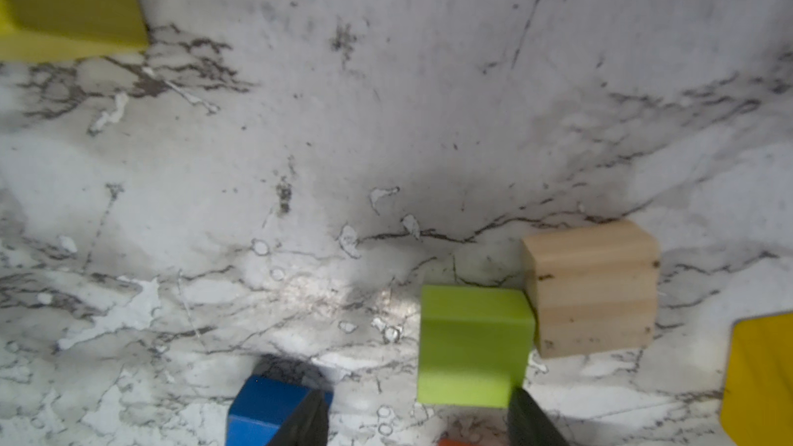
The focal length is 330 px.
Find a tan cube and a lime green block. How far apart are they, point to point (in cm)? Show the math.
Tan cube: at (593, 268), depth ≈ 8.1 cm
Lime green block: at (478, 324), depth ≈ 8.7 cm
Gap across the image ≈ 3.1 cm
Depth gap = 8.7 − 8.1 = 0.6 cm
Distance = √(gap across the image² + depth gap²) = √(3.1² + 0.6²) = 3.2 cm
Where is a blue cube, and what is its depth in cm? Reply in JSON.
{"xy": [269, 399], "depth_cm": 10.8}
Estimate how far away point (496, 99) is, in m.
0.08
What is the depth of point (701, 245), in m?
0.09
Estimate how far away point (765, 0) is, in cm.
7.3
